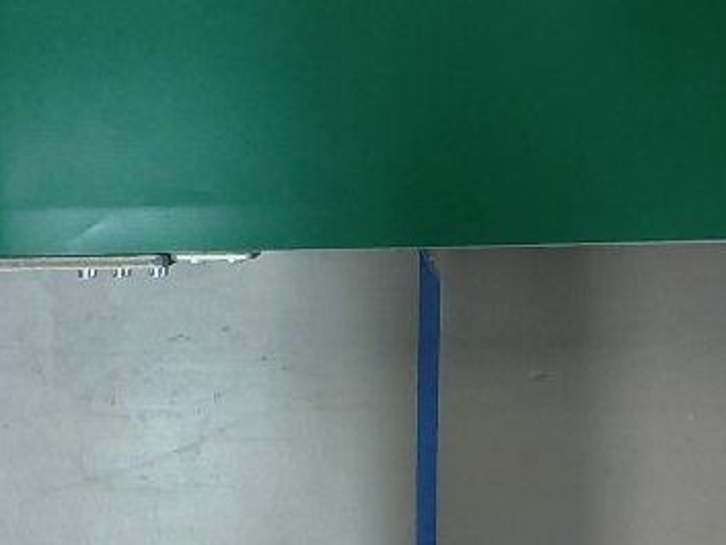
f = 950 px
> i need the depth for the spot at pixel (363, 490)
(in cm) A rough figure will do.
46
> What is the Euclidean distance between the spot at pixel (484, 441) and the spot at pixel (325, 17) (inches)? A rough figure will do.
8
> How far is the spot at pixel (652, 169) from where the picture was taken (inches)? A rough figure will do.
15
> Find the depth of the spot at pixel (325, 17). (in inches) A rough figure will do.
14
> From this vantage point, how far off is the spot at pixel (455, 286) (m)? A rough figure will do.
0.45
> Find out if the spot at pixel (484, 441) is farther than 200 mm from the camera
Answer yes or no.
yes
